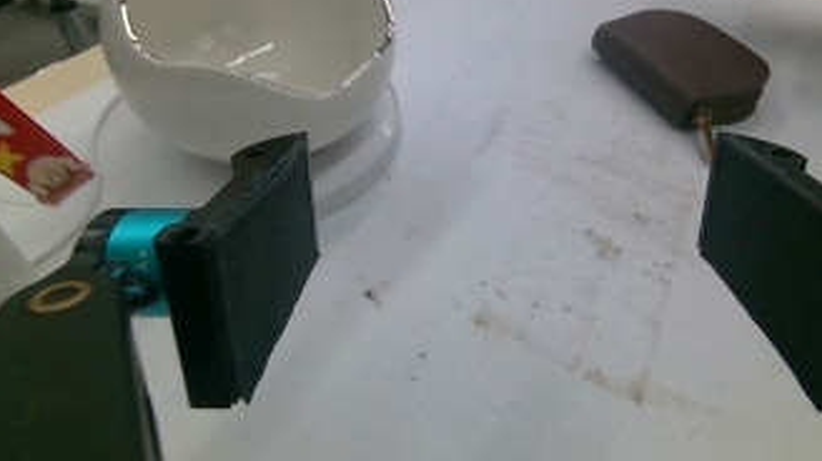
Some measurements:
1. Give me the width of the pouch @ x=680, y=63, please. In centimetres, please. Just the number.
10.9
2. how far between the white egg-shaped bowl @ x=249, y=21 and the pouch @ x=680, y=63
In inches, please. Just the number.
10.6
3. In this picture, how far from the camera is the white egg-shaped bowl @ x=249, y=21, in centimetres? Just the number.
31.0
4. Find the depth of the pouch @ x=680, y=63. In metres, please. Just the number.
0.355
